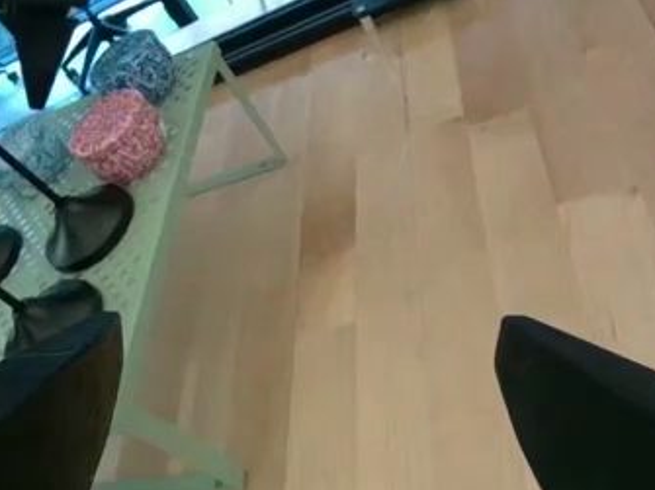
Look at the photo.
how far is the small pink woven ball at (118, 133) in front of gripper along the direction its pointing 0.307 meters
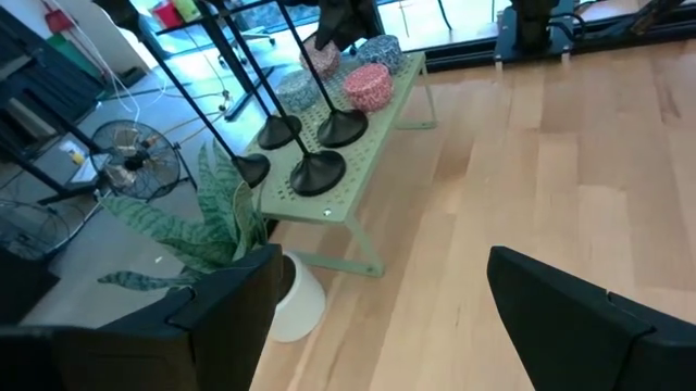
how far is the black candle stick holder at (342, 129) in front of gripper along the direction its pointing 0.348 meters
